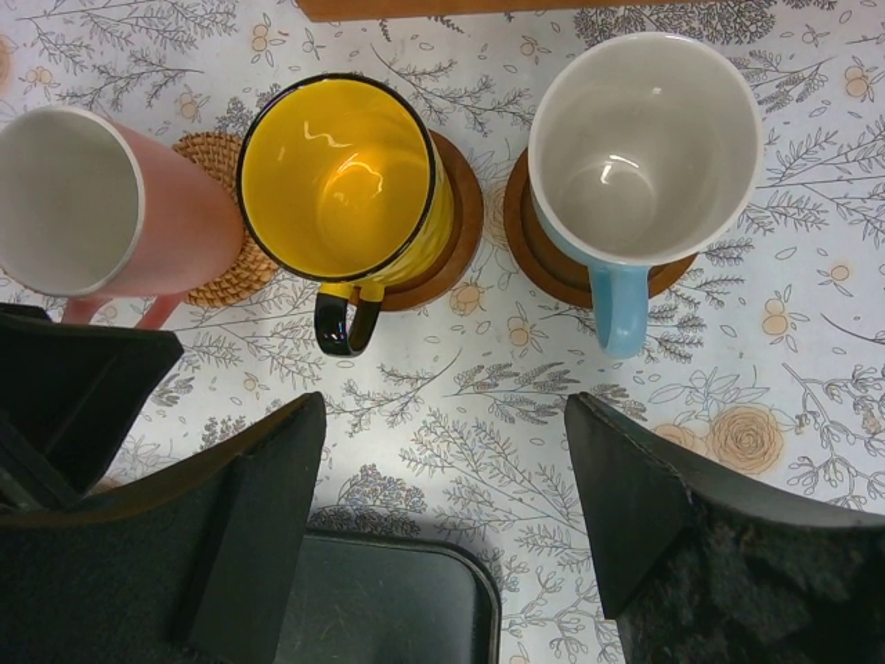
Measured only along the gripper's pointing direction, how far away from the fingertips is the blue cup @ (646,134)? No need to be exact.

Approx. 15 centimetres.

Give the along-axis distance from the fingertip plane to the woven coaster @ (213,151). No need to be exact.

22 centimetres along the approach axis.

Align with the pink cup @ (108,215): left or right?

left

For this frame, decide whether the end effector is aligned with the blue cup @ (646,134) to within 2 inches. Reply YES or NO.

NO

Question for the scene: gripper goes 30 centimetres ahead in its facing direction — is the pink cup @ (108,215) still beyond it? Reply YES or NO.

NO

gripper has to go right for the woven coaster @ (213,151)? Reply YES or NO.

NO

